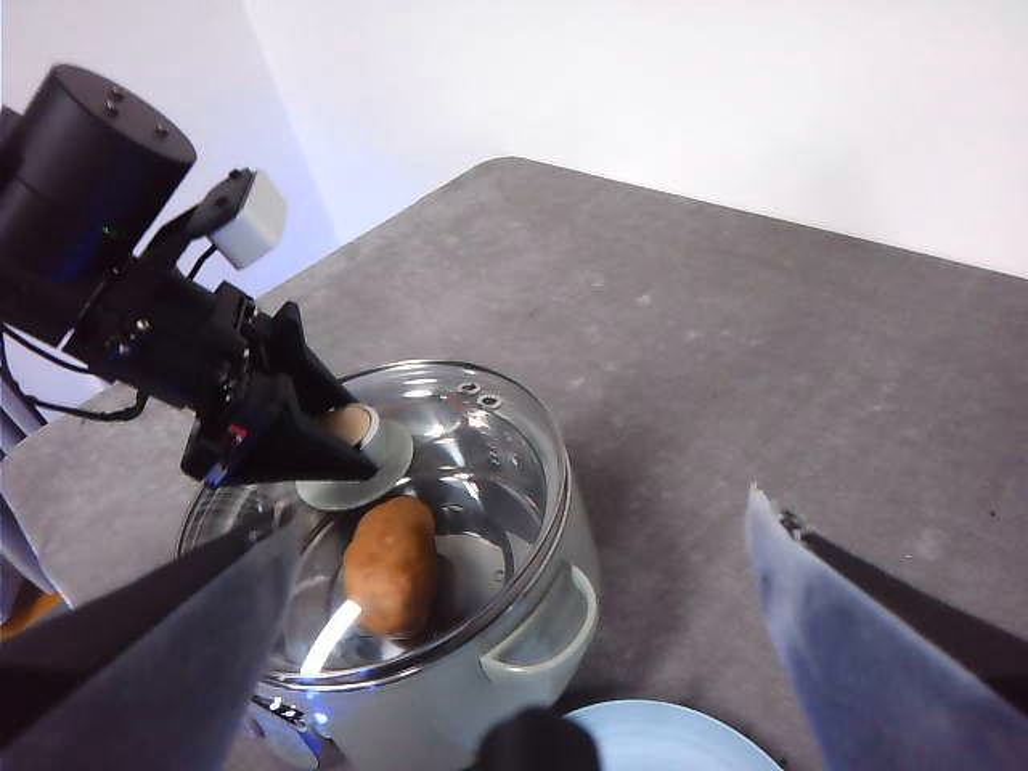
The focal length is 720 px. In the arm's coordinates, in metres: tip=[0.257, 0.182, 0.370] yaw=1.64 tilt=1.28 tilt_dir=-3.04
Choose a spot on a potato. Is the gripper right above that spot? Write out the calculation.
Potato: at (392, 564)
Spot straight below the gripper: (566, 761)
Offset right in the image ≈ -0.111 m
Offset up in the image ≈ 0.193 m
Image right, in the arm's axes = (cos(yaw), sin(yaw)) = (cos(1.64), sin(1.64)) = (-0.069, 0.998)
Image up, in the arm's axes = (-sin(yaw), cos(yaw)) = (-0.998, -0.069)
Move = offset right · image right + offset up · image up = -0.111 · (-0.069, 0.998) + 0.193 · (-0.998, -0.069) = (-0.185, -0.124) m
New position = tip + move = (0.257, 0.182) + (-0.185, -0.124) = (0.072, 0.058) m
Length of the move = √((-0.185)² + (-0.124)²) = 0.223 m
Lined up (within 0.02 m)? 0.223 ≥ 0.02, so no
